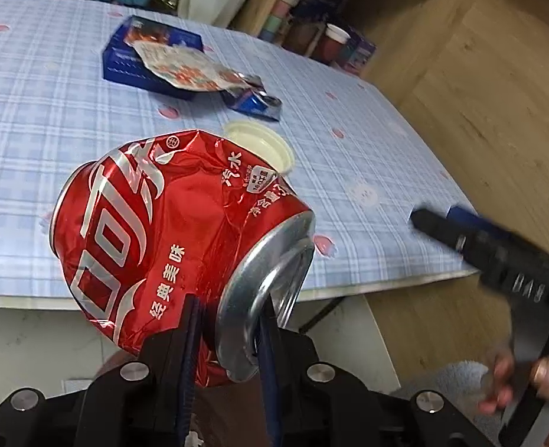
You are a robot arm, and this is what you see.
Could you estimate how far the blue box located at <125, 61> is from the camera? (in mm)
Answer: 373
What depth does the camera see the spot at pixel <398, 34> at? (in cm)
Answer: 88.4
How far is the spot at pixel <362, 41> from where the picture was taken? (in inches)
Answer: 36.4
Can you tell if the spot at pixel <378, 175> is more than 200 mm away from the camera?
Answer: Yes.
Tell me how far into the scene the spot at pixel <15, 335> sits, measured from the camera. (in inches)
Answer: 21.7
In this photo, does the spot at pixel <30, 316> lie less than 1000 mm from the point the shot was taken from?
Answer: Yes.
